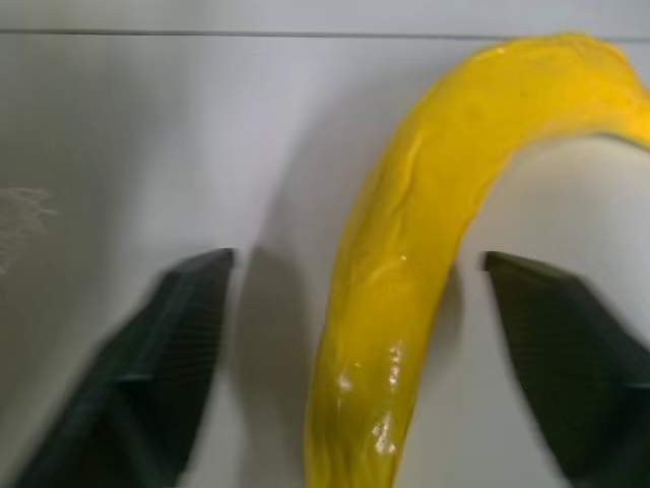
> Quick one: depth of the spot at pixel <197, 232>?
11.0 cm
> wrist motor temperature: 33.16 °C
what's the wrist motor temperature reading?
33.16 °C
> What distance is the spot at pixel <436, 296> from the camera at?
8.0 cm
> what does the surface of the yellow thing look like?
it's glossy and a bit wrinkled, with shiny highlights near the bottom.
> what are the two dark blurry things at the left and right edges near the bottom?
the gripper's fingers
> What's the depth to the curved yellow banana at <427, 254>?
8.0 cm
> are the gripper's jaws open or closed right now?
open
